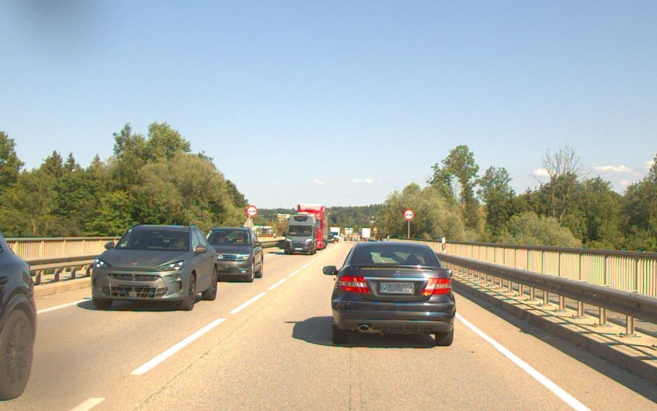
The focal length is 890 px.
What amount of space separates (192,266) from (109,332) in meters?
3.68

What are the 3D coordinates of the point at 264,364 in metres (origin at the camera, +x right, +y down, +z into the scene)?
(-0.76, 1.81, 10.64)

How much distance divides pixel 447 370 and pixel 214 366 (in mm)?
2717

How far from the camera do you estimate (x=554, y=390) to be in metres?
8.95

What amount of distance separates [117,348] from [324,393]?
13.8ft

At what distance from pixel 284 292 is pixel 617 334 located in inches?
501

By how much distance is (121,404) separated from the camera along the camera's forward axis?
26.5 feet

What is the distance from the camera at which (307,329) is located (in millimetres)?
14833

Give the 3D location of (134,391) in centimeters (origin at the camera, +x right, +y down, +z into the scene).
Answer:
(-187, 172, 867)

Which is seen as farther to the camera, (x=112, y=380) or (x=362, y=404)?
(x=112, y=380)

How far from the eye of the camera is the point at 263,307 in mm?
19161

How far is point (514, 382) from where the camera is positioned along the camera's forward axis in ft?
31.0

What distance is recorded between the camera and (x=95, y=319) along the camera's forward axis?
1567cm

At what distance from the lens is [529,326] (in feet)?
51.6

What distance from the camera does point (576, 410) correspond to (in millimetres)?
7950

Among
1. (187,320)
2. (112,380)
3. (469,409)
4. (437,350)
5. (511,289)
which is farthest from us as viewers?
(511,289)

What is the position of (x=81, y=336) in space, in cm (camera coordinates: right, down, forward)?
(-361, 183, 1320)

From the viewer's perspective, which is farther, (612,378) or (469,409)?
(612,378)

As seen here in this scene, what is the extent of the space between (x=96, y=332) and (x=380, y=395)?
6.48 m

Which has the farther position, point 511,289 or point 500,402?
point 511,289

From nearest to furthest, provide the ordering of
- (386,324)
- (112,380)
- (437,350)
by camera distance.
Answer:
(112,380) → (386,324) → (437,350)

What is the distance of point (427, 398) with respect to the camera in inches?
334

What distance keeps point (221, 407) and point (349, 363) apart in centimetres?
300
